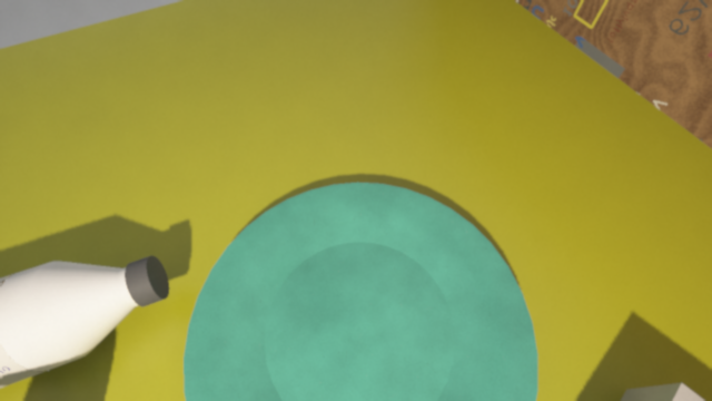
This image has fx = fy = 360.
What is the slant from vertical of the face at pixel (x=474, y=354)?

70°.

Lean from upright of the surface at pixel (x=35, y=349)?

32°.

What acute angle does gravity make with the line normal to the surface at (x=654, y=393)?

90°.

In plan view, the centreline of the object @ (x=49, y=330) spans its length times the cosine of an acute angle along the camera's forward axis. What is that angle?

71°.

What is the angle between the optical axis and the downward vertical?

32°.

